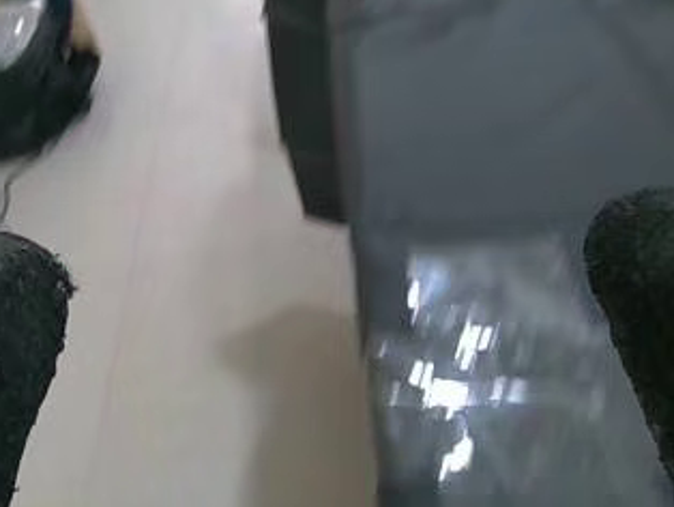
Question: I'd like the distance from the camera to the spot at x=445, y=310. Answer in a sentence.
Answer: Relative to the camera, the spot at x=445, y=310 sits at a depth of 348 millimeters.

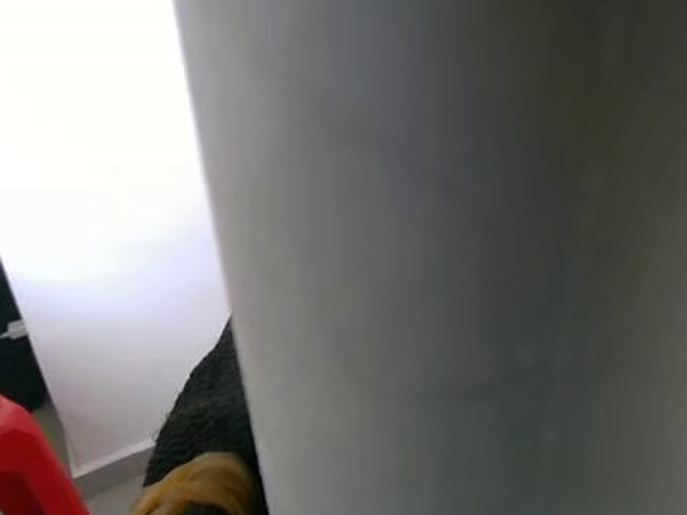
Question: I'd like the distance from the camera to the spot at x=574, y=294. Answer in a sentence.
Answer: Relative to the camera, the spot at x=574, y=294 sits at a depth of 55 millimeters.

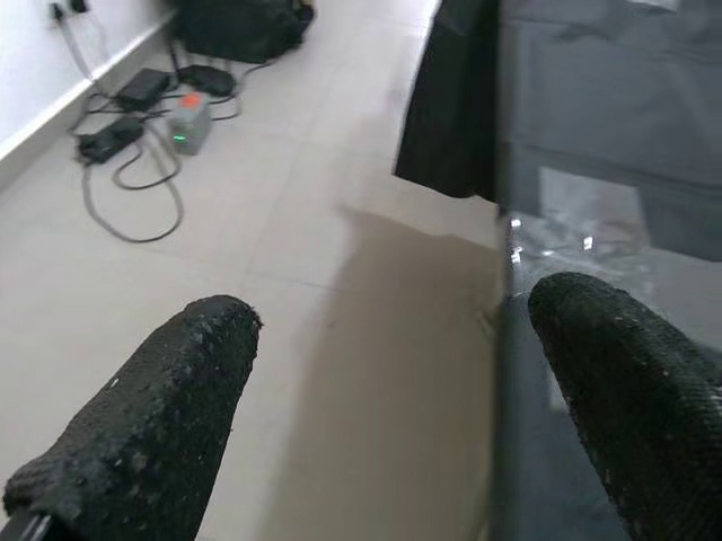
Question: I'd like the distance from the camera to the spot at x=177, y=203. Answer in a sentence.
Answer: Relative to the camera, the spot at x=177, y=203 sits at a depth of 1147 millimeters.

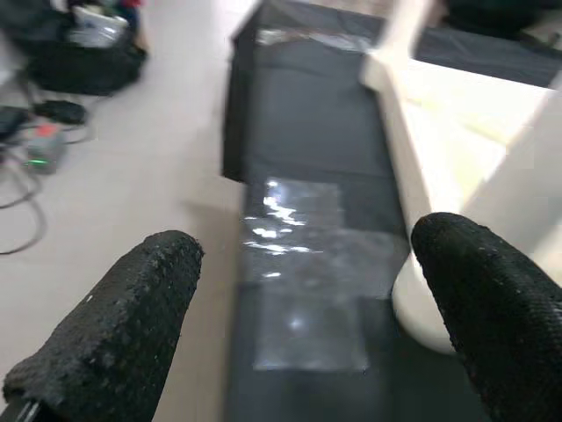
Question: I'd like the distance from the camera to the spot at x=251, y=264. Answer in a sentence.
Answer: Relative to the camera, the spot at x=251, y=264 sits at a depth of 271 millimeters.

